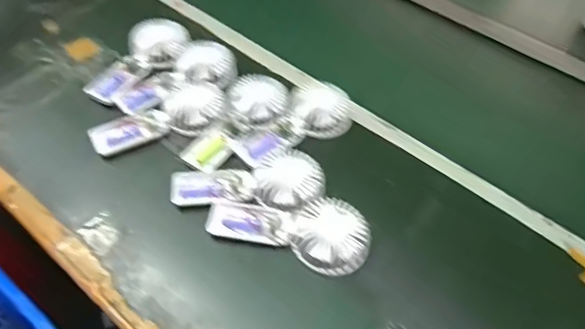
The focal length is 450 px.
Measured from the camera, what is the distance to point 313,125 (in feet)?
2.034

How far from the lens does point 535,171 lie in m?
0.890

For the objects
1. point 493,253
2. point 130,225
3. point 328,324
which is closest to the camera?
point 328,324

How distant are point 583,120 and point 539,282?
0.433m

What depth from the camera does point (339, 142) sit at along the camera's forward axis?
26.08 inches

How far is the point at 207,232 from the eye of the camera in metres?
0.539

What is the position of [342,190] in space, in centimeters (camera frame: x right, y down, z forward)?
(7.6, 3.9, 68.0)

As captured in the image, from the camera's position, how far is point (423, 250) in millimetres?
654

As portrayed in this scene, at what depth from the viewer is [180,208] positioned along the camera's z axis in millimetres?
558

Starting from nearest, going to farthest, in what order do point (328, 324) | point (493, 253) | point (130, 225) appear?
1. point (328, 324)
2. point (130, 225)
3. point (493, 253)

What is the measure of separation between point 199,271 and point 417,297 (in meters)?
0.317

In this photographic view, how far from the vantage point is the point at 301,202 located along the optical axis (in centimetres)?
54.1

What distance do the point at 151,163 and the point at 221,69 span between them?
0.615 ft

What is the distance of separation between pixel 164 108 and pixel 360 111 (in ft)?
0.905

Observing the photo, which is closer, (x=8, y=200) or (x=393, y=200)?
(x=8, y=200)

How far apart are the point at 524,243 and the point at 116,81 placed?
612mm

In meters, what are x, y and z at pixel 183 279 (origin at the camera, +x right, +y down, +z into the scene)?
(-0.123, 0.130, 0.511)

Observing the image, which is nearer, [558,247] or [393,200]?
[558,247]

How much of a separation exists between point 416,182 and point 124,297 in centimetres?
42.1

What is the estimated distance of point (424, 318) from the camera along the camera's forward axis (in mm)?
628

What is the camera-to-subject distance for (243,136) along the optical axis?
619 millimetres

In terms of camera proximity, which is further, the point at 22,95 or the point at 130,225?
the point at 22,95

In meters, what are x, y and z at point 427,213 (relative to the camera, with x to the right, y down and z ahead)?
(0.197, 0.072, 0.660)
